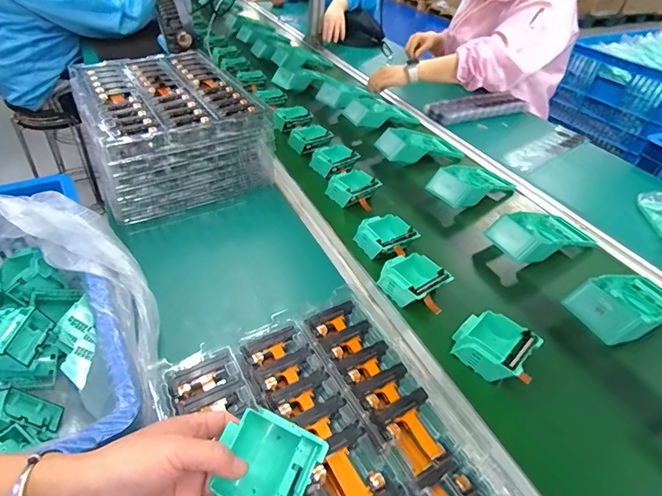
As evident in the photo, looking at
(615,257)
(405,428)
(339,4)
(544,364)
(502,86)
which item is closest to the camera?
(405,428)

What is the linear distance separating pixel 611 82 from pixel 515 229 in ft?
4.579

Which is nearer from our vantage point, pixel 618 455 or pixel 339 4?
pixel 618 455

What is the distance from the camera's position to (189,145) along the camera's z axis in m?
0.616

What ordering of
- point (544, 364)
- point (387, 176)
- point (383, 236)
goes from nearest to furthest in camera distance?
point (544, 364)
point (383, 236)
point (387, 176)

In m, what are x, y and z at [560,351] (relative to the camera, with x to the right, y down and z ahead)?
(0.292, 0.133, 0.551)

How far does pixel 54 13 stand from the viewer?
1.229m

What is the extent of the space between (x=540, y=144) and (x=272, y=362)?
2.899 feet

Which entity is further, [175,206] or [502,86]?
[502,86]

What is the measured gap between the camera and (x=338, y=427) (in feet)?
1.306

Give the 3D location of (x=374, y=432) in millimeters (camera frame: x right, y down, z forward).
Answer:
(41, 181, 401)

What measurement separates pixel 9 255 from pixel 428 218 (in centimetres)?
71.7

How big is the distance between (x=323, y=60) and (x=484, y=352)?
3.668ft

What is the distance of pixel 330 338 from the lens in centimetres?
47.4

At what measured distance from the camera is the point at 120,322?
45.0cm

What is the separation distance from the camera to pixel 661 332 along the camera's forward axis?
617 millimetres

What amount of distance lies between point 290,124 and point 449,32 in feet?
2.286

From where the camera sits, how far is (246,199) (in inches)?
28.61

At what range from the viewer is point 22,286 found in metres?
0.574

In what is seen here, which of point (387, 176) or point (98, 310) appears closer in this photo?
point (98, 310)

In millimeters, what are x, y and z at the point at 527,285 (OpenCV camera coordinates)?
(299, 57, 653)

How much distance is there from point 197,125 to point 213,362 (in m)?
0.373

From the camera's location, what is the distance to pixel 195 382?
0.417 meters
